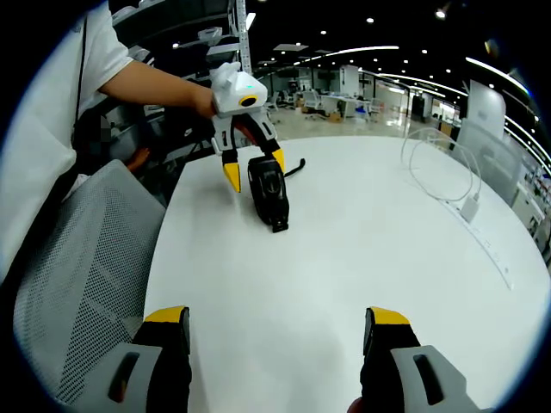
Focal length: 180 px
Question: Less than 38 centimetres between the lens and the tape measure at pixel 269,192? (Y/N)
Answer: Y

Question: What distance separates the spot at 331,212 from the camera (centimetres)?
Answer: I'd estimate 28.1 centimetres.

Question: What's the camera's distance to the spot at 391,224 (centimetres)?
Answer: Somewhere near 25.1 centimetres.

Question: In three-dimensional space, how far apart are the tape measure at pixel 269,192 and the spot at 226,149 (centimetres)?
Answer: That's roughly 10.6 centimetres.

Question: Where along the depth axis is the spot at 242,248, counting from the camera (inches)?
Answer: 9.4 inches or so.

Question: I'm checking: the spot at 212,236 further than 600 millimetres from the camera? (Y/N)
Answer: N

